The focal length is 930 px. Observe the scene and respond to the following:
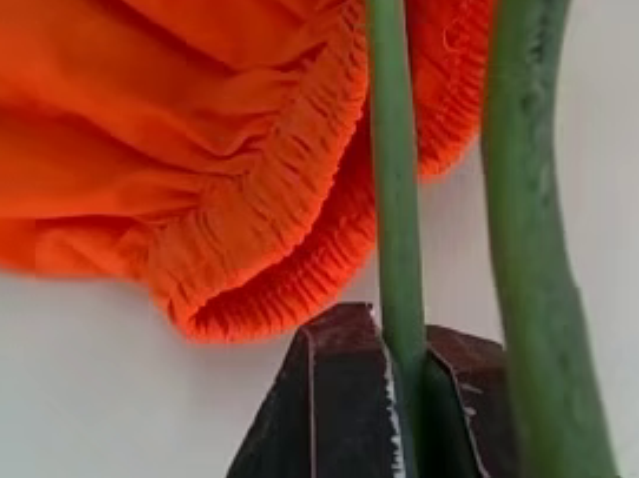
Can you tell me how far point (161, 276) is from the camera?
0.156m

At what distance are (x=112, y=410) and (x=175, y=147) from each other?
0.052m

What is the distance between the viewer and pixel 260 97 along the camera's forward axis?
0.164 m

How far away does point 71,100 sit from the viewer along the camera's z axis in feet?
0.606

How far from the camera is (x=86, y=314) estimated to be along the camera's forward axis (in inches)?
7.24

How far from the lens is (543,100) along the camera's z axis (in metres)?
0.065

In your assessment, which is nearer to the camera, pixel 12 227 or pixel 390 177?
pixel 390 177

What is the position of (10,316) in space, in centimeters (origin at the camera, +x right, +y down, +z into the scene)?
(-6.0, 1.5, 18.2)

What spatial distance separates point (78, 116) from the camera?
0.186 m

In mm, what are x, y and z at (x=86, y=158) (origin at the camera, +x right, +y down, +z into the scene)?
(-46, -16, 184)

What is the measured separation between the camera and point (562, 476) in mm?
62

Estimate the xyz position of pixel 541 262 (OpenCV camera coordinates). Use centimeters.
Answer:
(1.6, 0.2, 6.5)

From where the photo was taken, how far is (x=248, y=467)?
0.222 feet

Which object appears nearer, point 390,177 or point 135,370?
point 390,177

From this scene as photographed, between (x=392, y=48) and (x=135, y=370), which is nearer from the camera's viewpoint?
(x=392, y=48)

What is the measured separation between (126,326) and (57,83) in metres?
0.050

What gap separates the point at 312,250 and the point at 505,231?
3.34 inches

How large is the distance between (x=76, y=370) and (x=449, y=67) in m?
0.090

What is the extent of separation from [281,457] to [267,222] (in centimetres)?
8.2

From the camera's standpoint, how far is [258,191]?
15.1 cm
